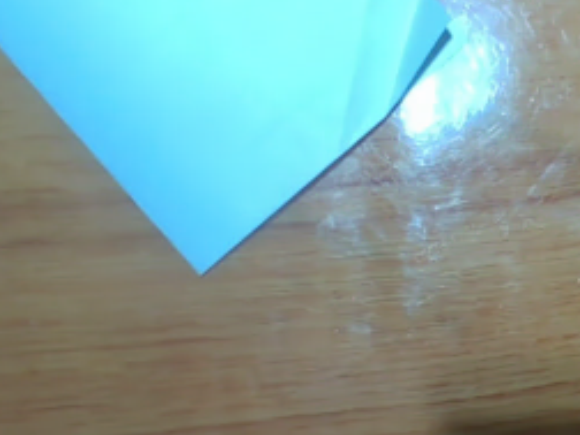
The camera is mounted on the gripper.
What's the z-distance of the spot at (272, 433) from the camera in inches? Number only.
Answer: 17.0
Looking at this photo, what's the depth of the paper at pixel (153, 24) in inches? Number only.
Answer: 17.2
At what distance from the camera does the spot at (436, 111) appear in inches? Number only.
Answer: 16.6
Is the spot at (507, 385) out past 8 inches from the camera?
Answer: Yes
